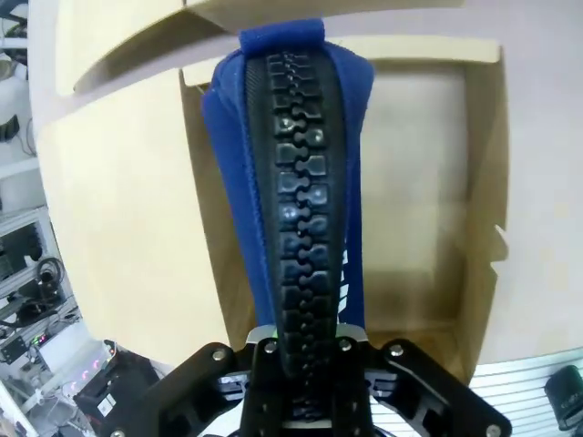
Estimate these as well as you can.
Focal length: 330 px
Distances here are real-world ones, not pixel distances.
Pixel column 509, row 242 and pixel column 75, row 140: distance? A rough figure will do.

Approximately 38 centimeters

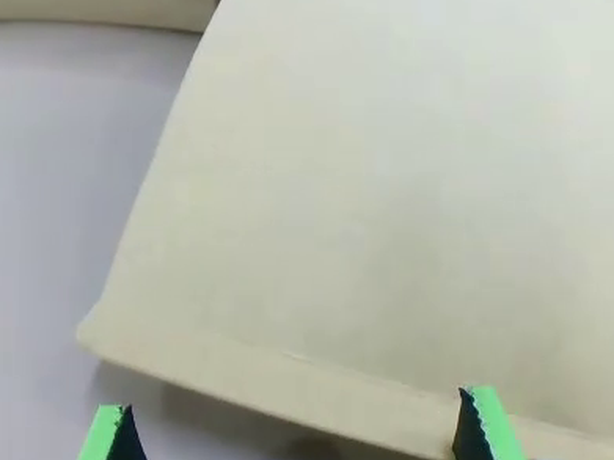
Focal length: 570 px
Pixel column 526, row 363 and pixel column 209, row 313: distance? A rough figure will do.

Approximately 10 centimeters

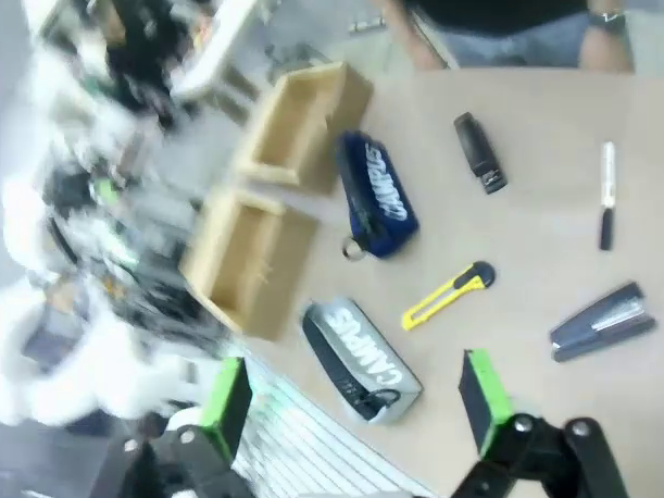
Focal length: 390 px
Pixel column 264, row 183 and pixel column 465, row 91: distance? A rough figure will do.

Approximately 52 centimeters

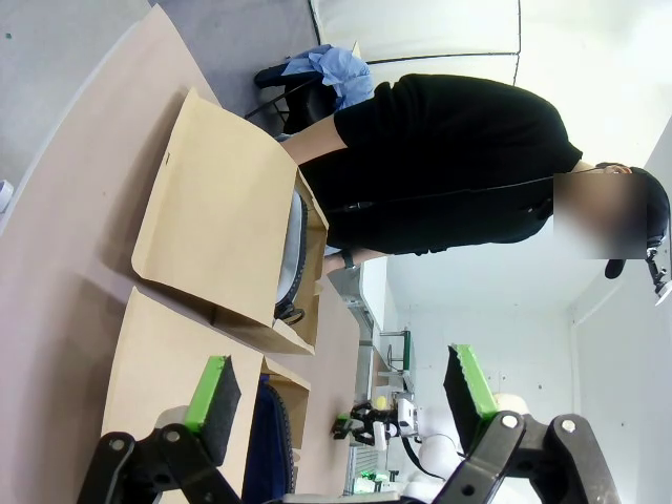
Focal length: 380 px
Pixel column 321, row 356 and pixel column 649, row 364: distance? A rough figure will do.

Approximately 330 centimeters

